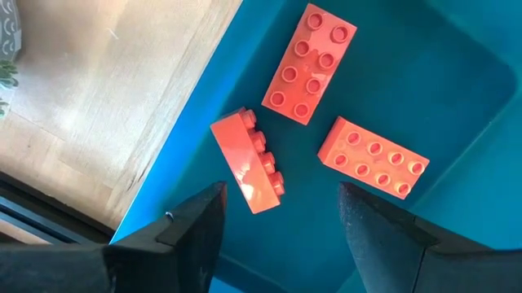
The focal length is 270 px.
Hey, quick one: is the smaller orange block located at (357, 153) or the blue tray located at (422, 86) closer to the gripper's fingertips?
A. the smaller orange block
B. the blue tray
-> A.
quick one: does the blue tray located at (422, 86) move right or left to get to the orange brick located at (323, 35)?
A. left
B. right
-> A.
vertically in the picture, does the smaller orange block located at (357, 153) go down or up to reach the orange brick located at (323, 35)?
A. down
B. up
-> B.
